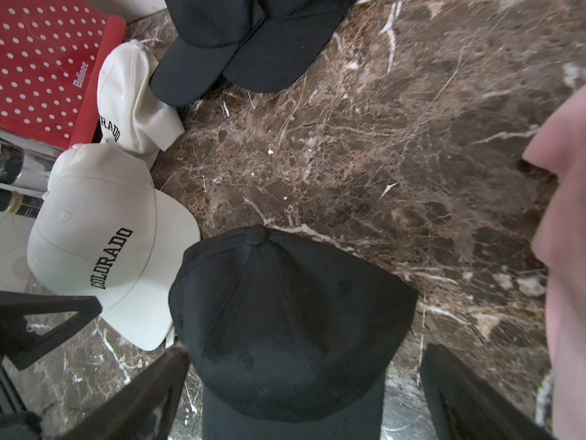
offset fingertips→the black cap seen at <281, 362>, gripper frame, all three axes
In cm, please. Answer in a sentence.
Relative to the jaws and in their own frame, the black cap seen at <281, 362> is 1.3cm to the left, 3.2cm down and 2.1cm forward.
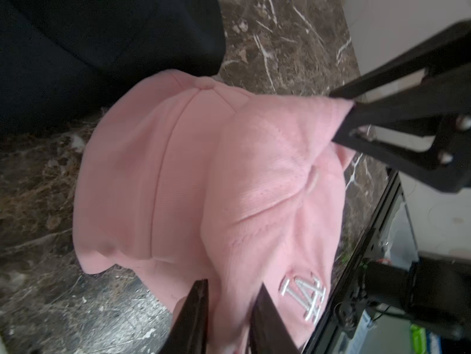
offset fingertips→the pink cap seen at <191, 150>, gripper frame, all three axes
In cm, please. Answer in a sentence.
Relative to the jaws and in their own frame, the pink cap seen at <191, 150> is 2.0cm to the left, 5.1cm up and 4.1cm forward.
